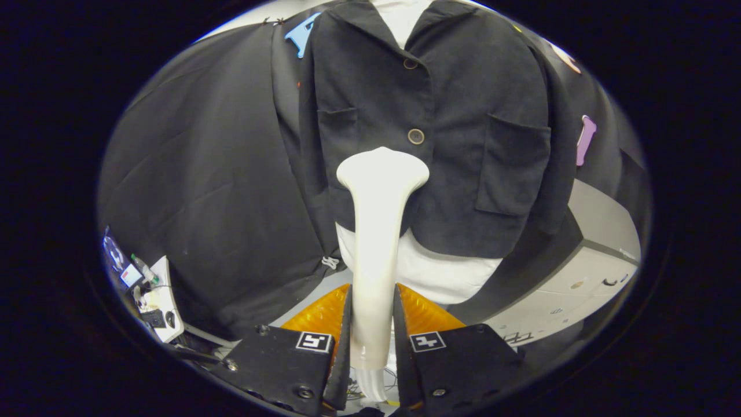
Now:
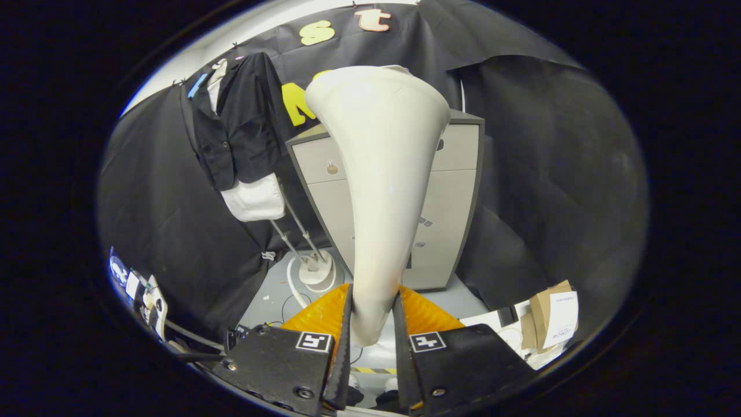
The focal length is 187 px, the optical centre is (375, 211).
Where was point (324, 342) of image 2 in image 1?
on the gripper
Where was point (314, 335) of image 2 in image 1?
on the gripper
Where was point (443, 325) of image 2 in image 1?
on the gripper
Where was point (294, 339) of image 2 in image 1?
on the gripper
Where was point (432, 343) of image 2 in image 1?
on the gripper
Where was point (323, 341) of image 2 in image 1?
on the gripper
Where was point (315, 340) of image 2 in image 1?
on the gripper
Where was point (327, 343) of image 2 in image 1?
on the gripper
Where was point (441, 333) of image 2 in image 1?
on the gripper
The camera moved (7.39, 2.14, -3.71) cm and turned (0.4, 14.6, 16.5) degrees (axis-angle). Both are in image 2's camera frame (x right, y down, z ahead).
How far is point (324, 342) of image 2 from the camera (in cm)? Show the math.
Match in image 1: it moves with the camera, so can't triangulate
Estimated depth ≈ 5.7 cm
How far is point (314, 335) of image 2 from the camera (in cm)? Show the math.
Match in image 1: it moves with the camera, so can't triangulate
Estimated depth ≈ 6.1 cm
